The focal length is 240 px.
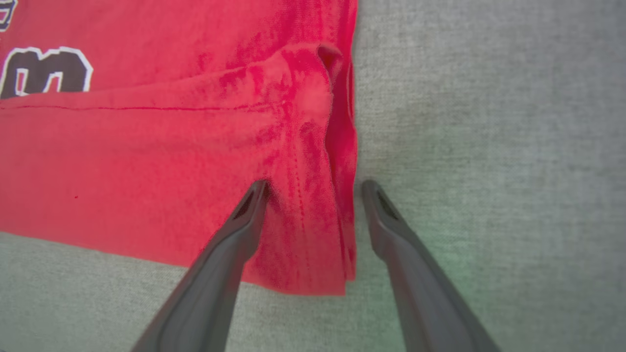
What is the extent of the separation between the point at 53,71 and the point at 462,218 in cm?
22.0

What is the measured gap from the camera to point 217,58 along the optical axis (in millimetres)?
107

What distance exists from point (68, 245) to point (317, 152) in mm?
155

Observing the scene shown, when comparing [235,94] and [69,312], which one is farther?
[69,312]

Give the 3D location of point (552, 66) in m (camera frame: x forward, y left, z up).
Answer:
(0.084, -0.090, 0.040)

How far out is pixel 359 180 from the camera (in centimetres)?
9.9

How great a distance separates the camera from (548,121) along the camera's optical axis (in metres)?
0.08

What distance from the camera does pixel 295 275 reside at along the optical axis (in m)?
0.10

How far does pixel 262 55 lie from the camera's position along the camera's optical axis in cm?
10.3

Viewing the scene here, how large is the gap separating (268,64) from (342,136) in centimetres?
4.3

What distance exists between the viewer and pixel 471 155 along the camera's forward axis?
0.09 m

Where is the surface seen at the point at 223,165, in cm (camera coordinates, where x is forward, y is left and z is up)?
(10.8, 4.0, 0.4)

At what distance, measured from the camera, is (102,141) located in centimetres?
12.0

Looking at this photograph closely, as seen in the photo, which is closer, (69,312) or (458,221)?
(458,221)

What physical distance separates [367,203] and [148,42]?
0.13 metres

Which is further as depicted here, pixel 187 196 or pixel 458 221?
pixel 187 196

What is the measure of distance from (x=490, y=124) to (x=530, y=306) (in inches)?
2.84

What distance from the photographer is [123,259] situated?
0.12 m

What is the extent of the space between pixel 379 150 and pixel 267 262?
6.9 centimetres

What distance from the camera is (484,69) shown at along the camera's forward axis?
0.09 meters

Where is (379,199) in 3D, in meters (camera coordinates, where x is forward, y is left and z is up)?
(0.090, -0.026, -0.010)
